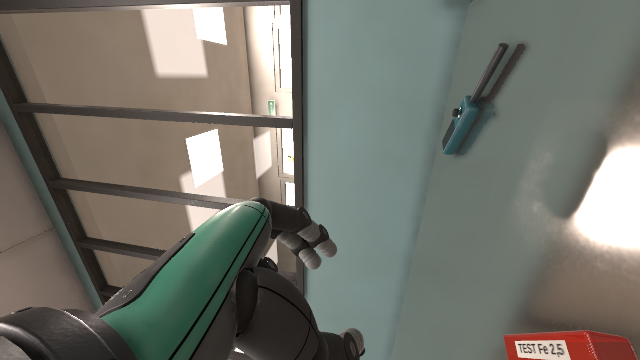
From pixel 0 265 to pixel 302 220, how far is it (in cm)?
147.4

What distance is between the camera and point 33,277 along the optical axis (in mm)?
1032

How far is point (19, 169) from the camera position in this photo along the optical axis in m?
0.96

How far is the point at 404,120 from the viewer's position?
2.016ft

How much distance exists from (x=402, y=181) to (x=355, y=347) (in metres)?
0.59

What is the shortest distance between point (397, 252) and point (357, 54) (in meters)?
0.59

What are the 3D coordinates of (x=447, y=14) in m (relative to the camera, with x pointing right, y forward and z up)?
(0.273, 0.515, 0.355)

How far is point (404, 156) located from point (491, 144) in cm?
31.3

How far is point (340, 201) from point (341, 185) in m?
0.05

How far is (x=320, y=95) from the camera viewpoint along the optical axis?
63.2cm

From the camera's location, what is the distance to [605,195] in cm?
17.3

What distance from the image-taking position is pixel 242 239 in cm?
10.2

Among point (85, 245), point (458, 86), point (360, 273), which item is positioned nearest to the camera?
point (458, 86)

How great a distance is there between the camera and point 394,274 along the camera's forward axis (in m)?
0.81

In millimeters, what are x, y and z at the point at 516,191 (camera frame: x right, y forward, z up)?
(223, 272, -13)

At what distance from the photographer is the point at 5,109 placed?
2.857ft

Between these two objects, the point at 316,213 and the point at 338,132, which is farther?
the point at 316,213

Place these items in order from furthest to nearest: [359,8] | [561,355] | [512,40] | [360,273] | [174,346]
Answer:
[360,273]
[359,8]
[512,40]
[561,355]
[174,346]

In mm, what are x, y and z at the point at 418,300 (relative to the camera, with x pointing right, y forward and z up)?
(256, 624, -313)

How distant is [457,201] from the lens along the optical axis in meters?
0.44

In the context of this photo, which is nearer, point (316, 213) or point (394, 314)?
point (316, 213)
